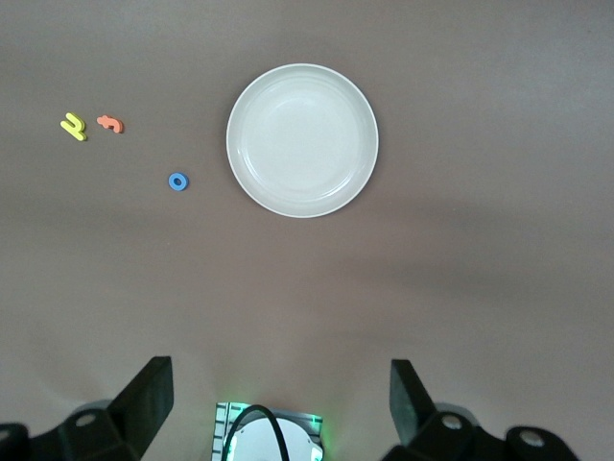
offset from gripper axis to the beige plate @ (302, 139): Right: 0.005 m and up: 0.144 m.
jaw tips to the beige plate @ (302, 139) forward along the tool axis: 0.359 m.
